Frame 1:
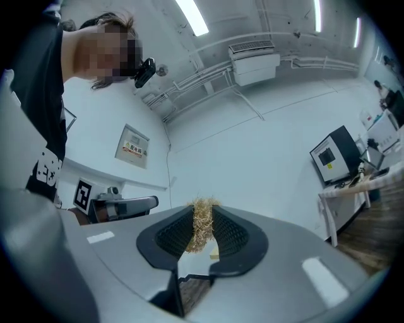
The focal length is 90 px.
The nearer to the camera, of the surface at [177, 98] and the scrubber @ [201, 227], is the scrubber @ [201, 227].
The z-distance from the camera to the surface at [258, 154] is 120 cm.
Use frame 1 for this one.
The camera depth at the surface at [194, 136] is 176 cm.
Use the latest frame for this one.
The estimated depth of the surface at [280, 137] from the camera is 113 cm.
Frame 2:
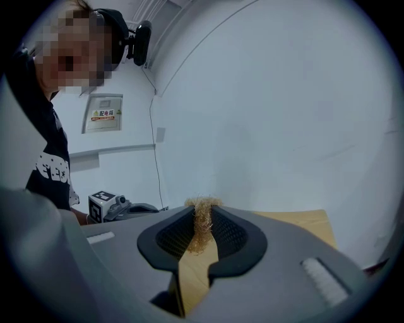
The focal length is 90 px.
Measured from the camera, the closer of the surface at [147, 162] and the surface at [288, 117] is the surface at [288, 117].
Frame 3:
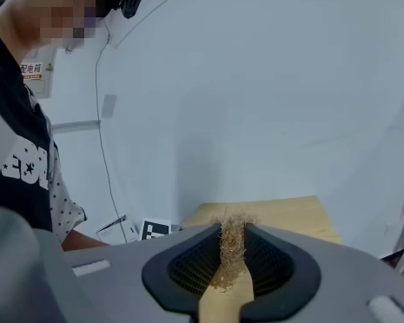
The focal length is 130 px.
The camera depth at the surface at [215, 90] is 57 cm.
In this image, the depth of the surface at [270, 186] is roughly 55 cm.
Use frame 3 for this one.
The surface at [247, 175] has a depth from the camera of 59 cm.
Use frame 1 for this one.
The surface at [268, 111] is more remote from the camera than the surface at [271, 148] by 20 cm.
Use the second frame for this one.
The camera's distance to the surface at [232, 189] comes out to 57 cm.
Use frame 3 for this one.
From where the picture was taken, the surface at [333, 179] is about 39 cm away.
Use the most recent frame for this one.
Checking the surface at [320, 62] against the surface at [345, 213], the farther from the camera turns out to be the surface at [345, 213].
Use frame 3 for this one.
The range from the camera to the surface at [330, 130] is 36 cm.
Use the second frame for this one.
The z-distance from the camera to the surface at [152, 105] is 111 cm.
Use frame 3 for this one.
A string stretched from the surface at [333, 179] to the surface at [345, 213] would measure 22 cm.
